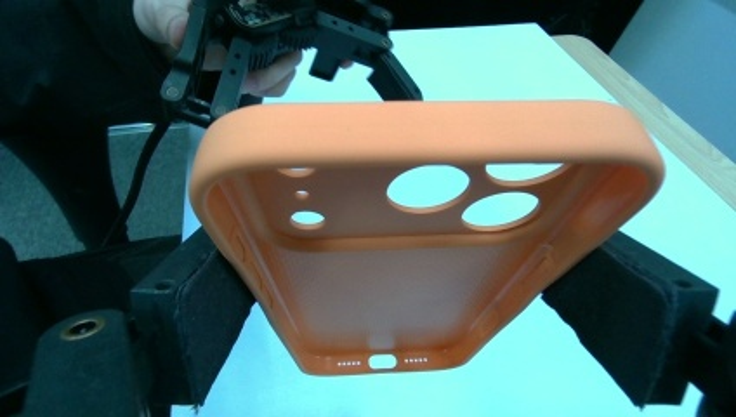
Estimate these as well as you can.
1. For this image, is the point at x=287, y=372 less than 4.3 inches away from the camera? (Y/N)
N
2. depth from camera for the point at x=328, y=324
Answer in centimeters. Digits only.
13.0
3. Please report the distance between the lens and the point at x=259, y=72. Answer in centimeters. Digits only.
21.5
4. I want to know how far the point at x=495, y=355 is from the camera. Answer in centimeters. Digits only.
25.9
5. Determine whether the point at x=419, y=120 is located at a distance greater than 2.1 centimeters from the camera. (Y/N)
Y
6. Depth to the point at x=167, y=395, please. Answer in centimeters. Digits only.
6.8
